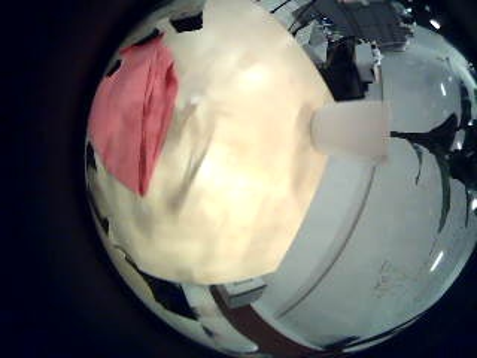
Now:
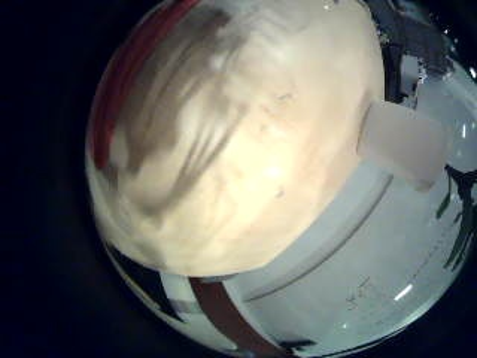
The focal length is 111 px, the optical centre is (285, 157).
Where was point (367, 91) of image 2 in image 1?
[306, 103]
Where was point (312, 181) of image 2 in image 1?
[278, 182]
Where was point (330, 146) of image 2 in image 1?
[282, 155]
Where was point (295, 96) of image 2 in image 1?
[242, 136]
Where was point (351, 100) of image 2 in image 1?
[288, 120]
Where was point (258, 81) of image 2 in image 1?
[220, 137]
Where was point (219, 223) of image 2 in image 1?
[220, 218]
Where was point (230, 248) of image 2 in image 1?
[233, 244]
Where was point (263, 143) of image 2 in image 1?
[232, 165]
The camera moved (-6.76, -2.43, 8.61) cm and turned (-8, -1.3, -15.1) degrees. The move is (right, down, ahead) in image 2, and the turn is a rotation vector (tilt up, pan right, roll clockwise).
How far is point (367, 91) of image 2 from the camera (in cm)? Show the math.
In image 1: (306, 103)
Lens distortion: too large to triangulate
Estimated depth ≈ 17.5 cm
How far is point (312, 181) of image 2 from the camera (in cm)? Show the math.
In image 1: (278, 182)
Lens distortion: small
With the camera's turn undone = (278, 182) rotated by (8, 1.3, 15.1) degrees = (276, 164)
Disparity in x = 276 - 312 = -36 px
Pixels from centre = 276 - 285 = -9 px
Depth = (focal length * move right - pixels from centre * move ahead) / disparity = (111 * (-6.76) - (-9) * 8.61) / (-36) = (-750.36 - (-77.49)) / (-36) = -672.87 / (-36) = 18.7 cm
